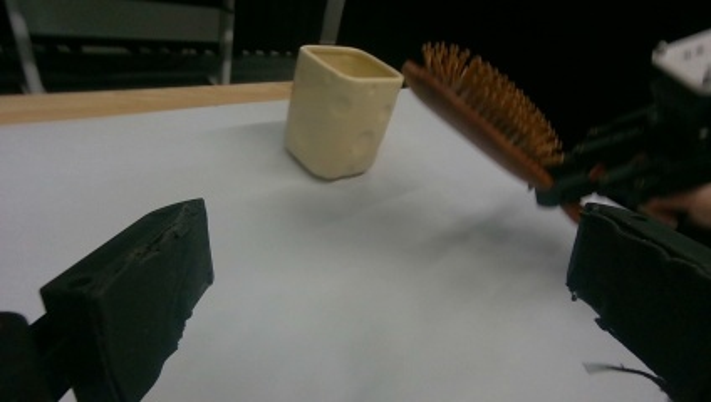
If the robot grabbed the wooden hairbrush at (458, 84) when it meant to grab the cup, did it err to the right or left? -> Right
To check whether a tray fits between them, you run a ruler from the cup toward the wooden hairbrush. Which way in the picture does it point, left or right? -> Right
